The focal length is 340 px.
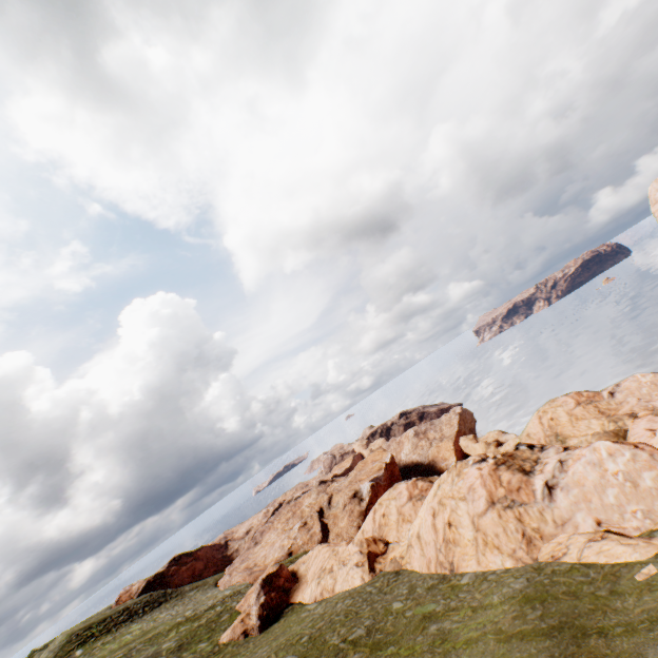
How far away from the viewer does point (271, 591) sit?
35208mm

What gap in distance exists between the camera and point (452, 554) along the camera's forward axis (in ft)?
78.3

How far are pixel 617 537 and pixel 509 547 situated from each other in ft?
19.6

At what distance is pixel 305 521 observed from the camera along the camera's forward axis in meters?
58.7

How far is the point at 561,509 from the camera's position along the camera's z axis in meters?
20.9

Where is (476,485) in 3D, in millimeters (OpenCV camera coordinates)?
(10830, 11556, 24877)

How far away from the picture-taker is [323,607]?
2678 centimetres

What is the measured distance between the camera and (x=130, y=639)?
1691 inches

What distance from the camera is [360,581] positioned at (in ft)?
94.7

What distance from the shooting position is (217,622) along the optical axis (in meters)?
35.2

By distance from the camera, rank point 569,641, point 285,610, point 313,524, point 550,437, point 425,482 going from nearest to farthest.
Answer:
point 569,641, point 285,610, point 425,482, point 550,437, point 313,524

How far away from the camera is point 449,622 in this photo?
1738 cm

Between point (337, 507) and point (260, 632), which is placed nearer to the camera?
point (260, 632)

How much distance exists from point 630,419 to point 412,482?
23.5 meters

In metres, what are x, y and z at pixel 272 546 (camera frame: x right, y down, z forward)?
(-9.83, 38.07, 58.77)

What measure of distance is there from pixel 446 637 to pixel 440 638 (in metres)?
0.42

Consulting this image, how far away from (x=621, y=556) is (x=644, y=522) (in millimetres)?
3742

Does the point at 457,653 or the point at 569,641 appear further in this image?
the point at 457,653

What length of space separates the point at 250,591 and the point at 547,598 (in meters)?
36.1

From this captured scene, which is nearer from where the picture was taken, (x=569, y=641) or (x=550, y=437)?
(x=569, y=641)

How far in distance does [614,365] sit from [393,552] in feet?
225

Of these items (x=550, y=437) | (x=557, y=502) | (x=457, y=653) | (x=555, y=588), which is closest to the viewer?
(x=457, y=653)

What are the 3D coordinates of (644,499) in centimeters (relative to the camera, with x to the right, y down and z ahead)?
(1767, 955, 1897)
